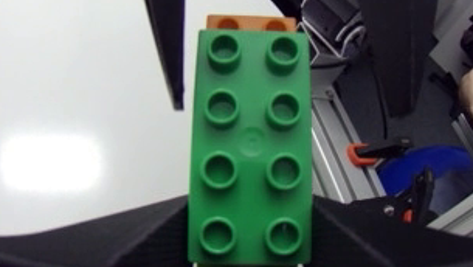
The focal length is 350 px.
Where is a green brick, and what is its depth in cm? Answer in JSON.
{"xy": [250, 134], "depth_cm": 9.2}
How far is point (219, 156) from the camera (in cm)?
8.8
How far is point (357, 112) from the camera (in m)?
1.825
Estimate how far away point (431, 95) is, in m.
2.445
